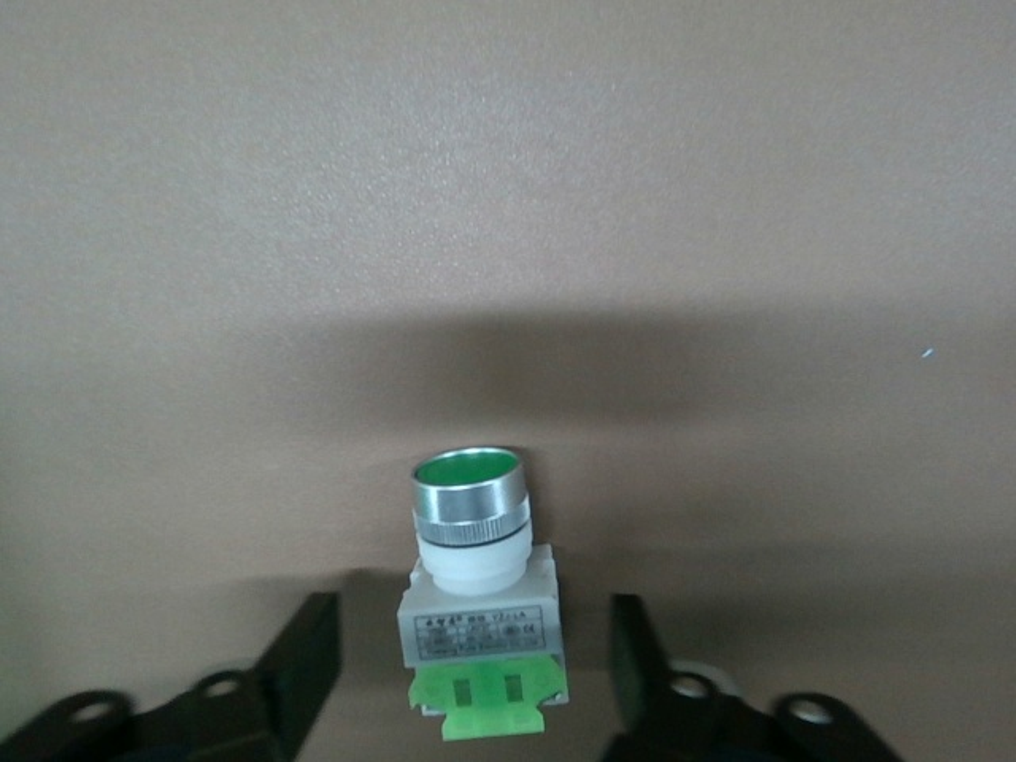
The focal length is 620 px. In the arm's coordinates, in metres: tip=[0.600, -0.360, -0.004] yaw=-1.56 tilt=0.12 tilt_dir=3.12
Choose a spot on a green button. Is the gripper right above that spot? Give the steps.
Green button: pixel (473, 596)
Where the gripper would land: (474, 620)
Offset right in the image ≈ 0.002 m
Offset up in the image ≈ 0.018 m
Image right, in the arm's axes = (cos(yaw), sin(yaw)) = (cos(-1.56), sin(-1.56)) = (0.011, -1.000)
Image up, in the arm's axes = (-sin(yaw), cos(yaw)) = (1.000, 0.011)
Move = offset right * image right + offset up * image up = 0.002 * (0.011, -1.000) + 0.018 * (1.000, 0.011) = (0.018, -0.002) m
Target = tip + move = (0.600, -0.360) + (0.018, -0.002) = (0.618, -0.362) m
Distance to move = sqrt(0.018^2 + (-0.002)^2) = 0.018 m
Lined up (within 0.02 m)? 0.018 < 0.02, so yes
